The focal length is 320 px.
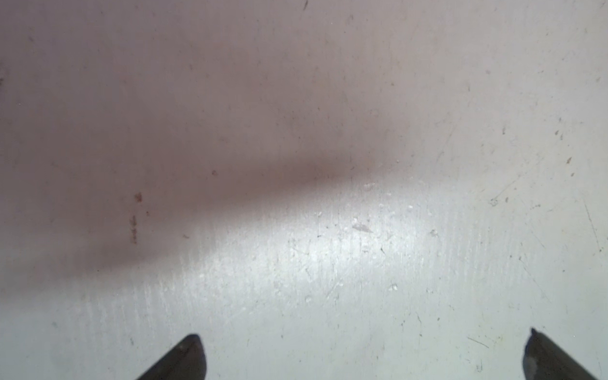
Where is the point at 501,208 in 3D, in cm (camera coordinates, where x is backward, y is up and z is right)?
(-16.1, -1.0, 10.7)

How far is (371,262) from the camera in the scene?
0.500ft

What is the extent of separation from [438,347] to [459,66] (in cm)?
14.1

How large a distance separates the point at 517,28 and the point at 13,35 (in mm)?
187

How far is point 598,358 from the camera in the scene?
0.216 metres

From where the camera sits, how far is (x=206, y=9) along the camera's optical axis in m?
0.113

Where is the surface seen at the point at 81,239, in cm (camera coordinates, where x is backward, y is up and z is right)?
(-12.5, -1.5, -7.3)

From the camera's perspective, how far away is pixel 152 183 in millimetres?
125

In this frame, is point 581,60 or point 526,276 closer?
point 581,60

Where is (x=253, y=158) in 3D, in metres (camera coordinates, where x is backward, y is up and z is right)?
(-0.129, 0.011, -0.018)

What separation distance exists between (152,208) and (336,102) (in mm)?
76

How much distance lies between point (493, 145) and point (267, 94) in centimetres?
11.2

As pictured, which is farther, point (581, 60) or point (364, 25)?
point (581, 60)

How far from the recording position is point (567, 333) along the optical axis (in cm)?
20.0

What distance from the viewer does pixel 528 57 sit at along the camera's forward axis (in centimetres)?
14.0

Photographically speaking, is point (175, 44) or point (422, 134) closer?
point (175, 44)

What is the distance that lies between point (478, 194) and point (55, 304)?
0.585ft

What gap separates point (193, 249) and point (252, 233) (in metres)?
0.022

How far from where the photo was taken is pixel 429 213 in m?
0.152

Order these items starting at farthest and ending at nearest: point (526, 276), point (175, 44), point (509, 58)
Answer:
point (526, 276) → point (509, 58) → point (175, 44)

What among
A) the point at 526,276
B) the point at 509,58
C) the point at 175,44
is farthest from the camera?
the point at 526,276

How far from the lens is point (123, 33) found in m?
0.111

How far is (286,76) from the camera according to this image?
0.403 feet
